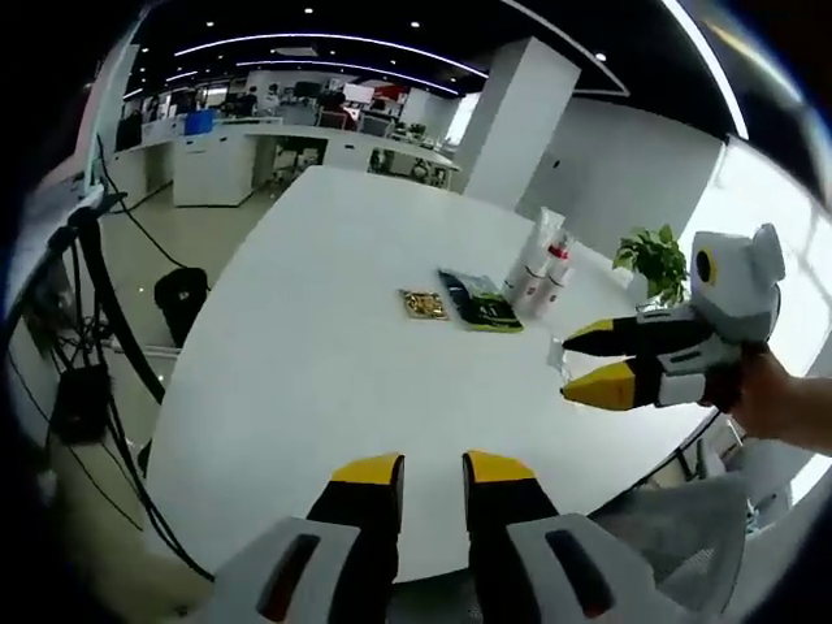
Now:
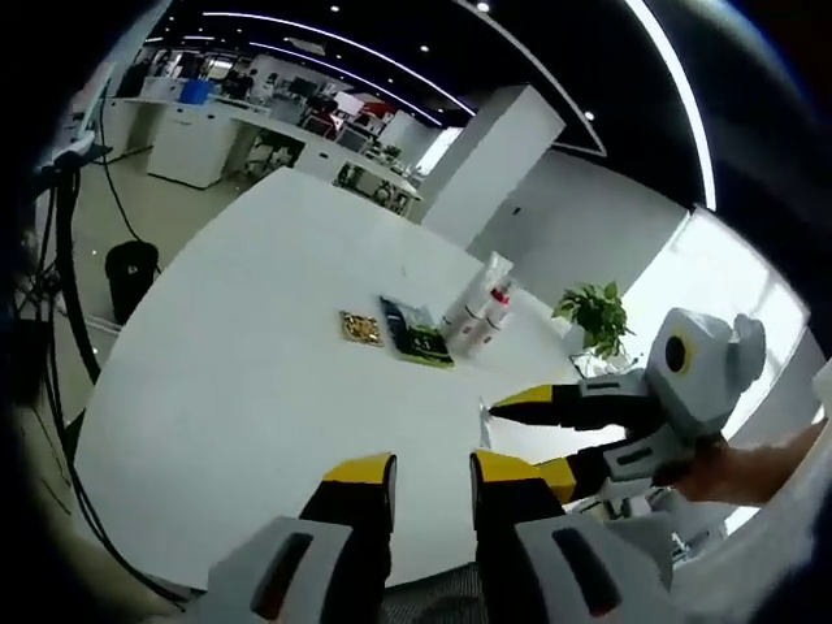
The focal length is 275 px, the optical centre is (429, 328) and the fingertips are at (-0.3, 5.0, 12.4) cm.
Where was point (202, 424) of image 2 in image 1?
[272, 426]
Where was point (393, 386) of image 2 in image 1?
[464, 358]
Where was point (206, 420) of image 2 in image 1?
[275, 421]
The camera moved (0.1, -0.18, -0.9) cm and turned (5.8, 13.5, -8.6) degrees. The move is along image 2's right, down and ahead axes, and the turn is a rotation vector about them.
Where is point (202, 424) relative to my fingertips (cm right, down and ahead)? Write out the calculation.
Same point in image 1: (272, 426)
Lens distortion: too large to triangulate
Depth by eye ~ 16.0 cm
Right of the camera ~ -19.0 cm
Down from the camera ~ 8.0 cm
From the fingertips = (right, down, depth) - fingertips = (-19.0, 8.0, 16.0) - (-0.3, 5.0, 12.4) = (-18.7, 3.0, 3.6) cm
Between the fingers? no
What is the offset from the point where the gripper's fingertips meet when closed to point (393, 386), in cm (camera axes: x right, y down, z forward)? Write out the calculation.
Same point in image 1: (464, 358)
Lens distortion: small
Corrected for the turn = (464, 358) rotated by (-5.8, -13.5, 8.6) degrees = (392, 387)
Shift in x = 392 - 393 = -1 px, too small to triangulate
Depth by eye ~ 34.6 cm
Right of the camera ~ -4.7 cm
Down from the camera ~ 7.4 cm
From the fingertips = (right, down, depth) - fingertips = (-4.7, 7.4, 34.6) - (-0.3, 5.0, 12.4) = (-4.4, 2.4, 22.2) cm
Between the fingers? no
